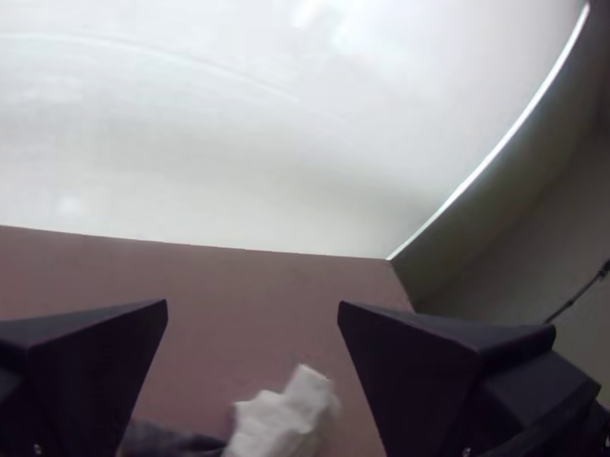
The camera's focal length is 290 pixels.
Which one is closer up, the spot at (371, 419) or the spot at (130, 28)?
=> The spot at (130, 28), I think.
From the spot at (403, 156), how far is the spot at (371, 419)?
=> Best guess: 52.4 cm.
What's the range from the camera to the spot at (114, 143)?
=> 33.8 cm from the camera.
distance camera the spot at (267, 295)
=> Looks like 42.0 cm.
